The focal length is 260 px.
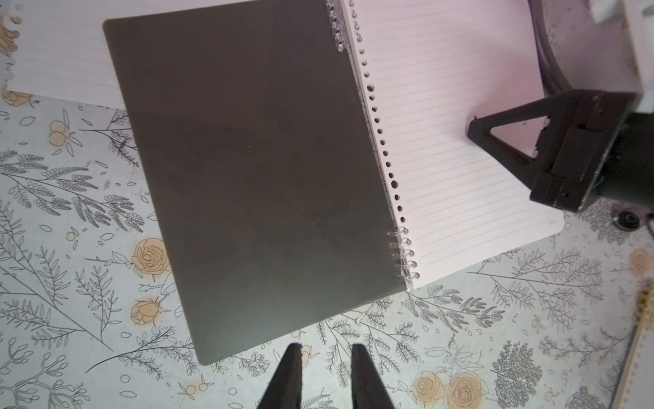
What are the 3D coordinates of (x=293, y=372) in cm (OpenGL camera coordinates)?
(-1.0, -4.7, -7.7)

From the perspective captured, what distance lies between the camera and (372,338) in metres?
0.23

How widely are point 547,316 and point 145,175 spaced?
15.31 inches

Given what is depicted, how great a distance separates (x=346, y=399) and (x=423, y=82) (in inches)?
10.80

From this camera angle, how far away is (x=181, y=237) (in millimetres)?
204

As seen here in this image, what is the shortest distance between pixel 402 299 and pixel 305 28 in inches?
9.44

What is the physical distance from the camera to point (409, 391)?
22.9 centimetres

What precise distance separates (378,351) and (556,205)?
6.75 inches

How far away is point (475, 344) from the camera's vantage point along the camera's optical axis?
0.24 metres

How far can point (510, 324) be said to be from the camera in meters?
0.25

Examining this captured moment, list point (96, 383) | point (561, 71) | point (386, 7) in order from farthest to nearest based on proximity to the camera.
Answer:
point (561, 71)
point (386, 7)
point (96, 383)

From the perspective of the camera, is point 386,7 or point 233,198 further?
point 386,7

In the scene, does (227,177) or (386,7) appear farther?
(386,7)

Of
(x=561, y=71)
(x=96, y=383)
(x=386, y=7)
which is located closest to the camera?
(x=96, y=383)

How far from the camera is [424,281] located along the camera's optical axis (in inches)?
9.18

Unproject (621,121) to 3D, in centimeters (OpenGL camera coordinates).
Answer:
(16.7, 4.4, -14.2)

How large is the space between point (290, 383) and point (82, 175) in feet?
0.72

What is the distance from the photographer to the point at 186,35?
0.21 meters

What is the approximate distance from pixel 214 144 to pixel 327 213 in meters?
0.11

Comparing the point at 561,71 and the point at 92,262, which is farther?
the point at 561,71

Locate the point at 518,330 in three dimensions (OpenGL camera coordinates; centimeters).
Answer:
(19.0, -11.7, -24.9)

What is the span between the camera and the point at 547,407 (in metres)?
0.25

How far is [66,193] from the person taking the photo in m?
0.19
